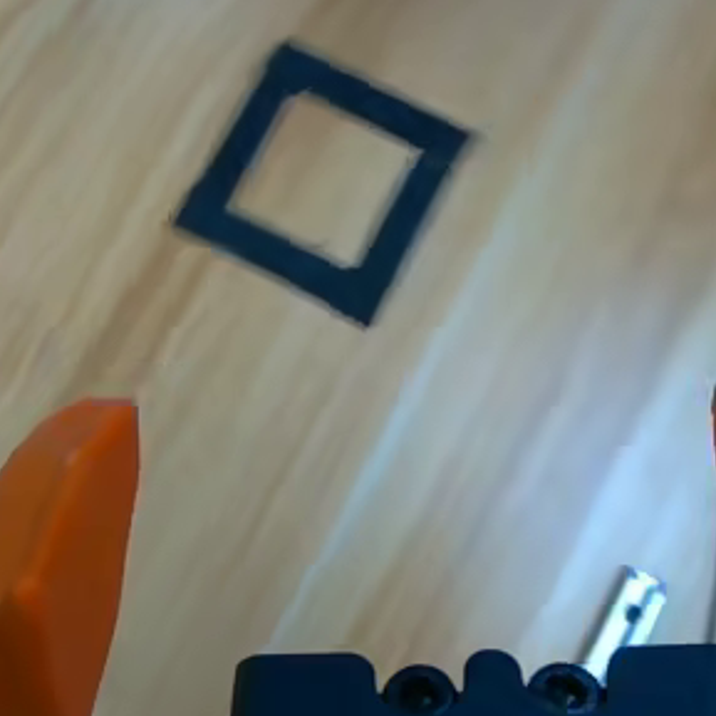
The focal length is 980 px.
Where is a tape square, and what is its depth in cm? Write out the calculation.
Position in the image: (323, 182)
Edge pixels: (231, 131), (422, 232)
Size in pixels = √((422 - 231)² + (232 - 131)²) = 216 px
Real size ≈ 9.9 cm
Distance from the camera = focal length × real size / size in pixels = 980 × 9.9 / 216 = 44.9 cm
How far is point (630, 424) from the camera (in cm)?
41.2
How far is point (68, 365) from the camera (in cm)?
43.0
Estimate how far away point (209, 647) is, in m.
0.407
